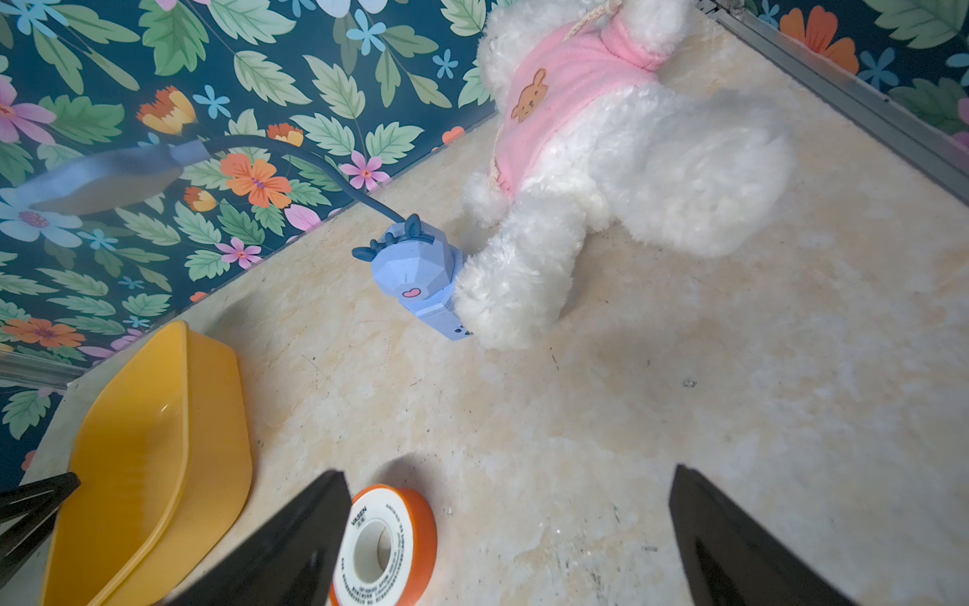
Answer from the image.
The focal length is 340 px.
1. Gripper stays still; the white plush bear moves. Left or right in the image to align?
left
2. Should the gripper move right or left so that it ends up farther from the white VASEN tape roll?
right
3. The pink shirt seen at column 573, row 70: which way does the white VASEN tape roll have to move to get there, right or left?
right
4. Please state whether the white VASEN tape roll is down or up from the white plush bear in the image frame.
down
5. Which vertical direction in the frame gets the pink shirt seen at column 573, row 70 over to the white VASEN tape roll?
down
